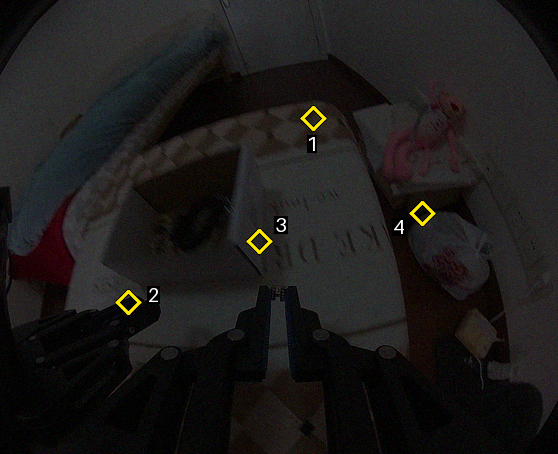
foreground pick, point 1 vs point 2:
Point 2.
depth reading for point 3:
215 mm.
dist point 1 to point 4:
578 mm.
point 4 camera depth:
654 mm.
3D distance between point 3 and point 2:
137 mm.
